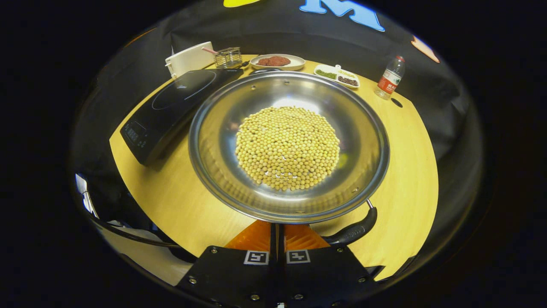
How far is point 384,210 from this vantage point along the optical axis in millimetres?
157

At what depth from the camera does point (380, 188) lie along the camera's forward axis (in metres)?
0.18

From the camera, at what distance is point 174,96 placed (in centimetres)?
23.3

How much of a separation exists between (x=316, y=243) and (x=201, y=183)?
0.18 meters

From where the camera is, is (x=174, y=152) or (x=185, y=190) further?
(x=174, y=152)

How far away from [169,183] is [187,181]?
0.04 m

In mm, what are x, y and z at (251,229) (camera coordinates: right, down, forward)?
(-19, 70, 101)

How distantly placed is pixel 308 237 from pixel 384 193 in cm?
18.8

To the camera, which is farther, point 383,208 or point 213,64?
point 213,64

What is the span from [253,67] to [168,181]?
45.9 centimetres

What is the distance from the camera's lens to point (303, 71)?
381 millimetres

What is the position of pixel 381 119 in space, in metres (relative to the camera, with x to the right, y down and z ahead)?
(0.284, -0.111, 0.267)

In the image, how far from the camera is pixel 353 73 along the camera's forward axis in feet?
1.34

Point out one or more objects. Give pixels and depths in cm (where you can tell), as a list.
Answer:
- bottle [389, 79]
- wire basket [227, 57]
- wide steel pot [213, 128]
- white toaster [188, 57]
- black induction cooktop [171, 107]: 21.1 cm
- two-part dish [337, 76]: 34.6 cm

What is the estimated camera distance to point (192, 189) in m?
0.18

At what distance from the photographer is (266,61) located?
15.02 inches

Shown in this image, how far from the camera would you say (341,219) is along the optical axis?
157 mm

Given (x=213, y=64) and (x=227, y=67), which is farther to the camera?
(x=213, y=64)
